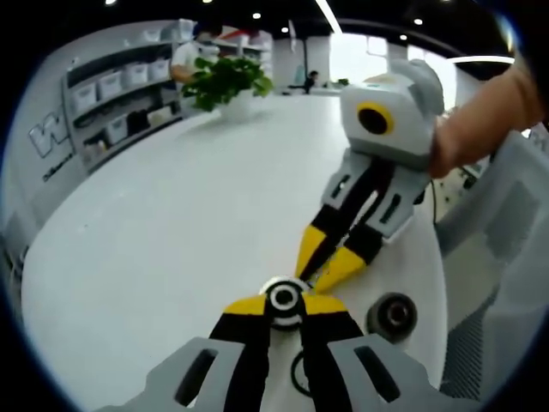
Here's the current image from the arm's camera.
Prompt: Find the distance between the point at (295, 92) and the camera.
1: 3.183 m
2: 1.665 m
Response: 2

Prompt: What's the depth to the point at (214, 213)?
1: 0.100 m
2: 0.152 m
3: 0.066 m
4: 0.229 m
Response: 4

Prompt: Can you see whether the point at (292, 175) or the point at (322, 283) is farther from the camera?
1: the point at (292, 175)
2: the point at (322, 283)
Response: 1

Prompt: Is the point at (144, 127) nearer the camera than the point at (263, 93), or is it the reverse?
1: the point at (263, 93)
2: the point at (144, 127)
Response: 1

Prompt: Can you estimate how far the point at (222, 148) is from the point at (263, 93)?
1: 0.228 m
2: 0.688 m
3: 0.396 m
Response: 3

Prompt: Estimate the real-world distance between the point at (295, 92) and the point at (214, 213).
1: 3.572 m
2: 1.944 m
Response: 2

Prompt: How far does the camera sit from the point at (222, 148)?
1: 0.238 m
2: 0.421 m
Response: 2

